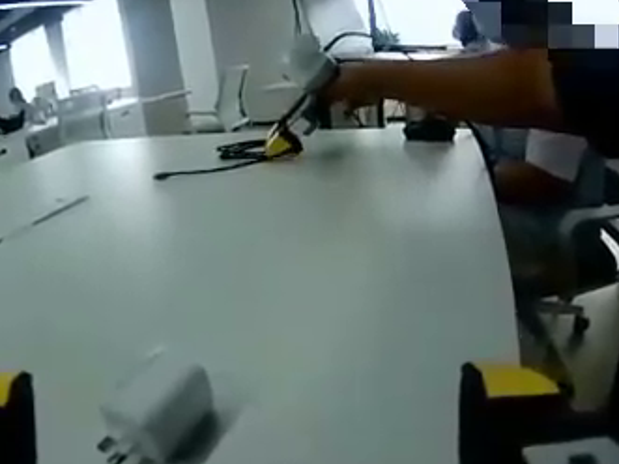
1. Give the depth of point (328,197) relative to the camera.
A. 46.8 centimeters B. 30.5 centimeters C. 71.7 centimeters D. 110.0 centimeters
A
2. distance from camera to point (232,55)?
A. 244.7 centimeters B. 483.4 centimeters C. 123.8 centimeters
B
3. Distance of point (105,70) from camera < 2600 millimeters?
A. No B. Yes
A
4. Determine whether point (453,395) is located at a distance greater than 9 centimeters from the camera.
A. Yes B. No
A
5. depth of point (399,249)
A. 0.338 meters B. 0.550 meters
A
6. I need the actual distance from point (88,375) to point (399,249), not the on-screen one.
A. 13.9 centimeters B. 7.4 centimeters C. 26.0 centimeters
C
